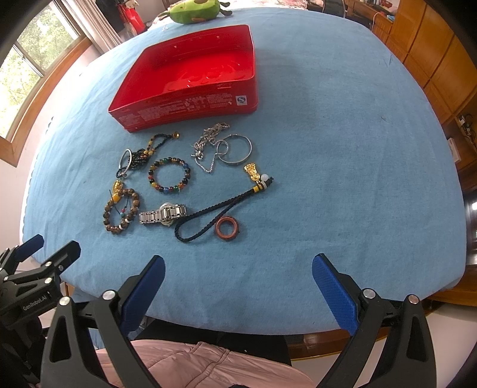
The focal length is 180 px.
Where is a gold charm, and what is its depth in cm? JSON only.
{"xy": [250, 167], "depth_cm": 23.6}
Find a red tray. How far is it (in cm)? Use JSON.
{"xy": [202, 73], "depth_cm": 29.8}
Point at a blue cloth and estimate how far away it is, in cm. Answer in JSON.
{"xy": [346, 134], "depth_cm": 23.5}
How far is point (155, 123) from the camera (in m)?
0.27
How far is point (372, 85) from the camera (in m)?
0.26
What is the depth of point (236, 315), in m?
0.20
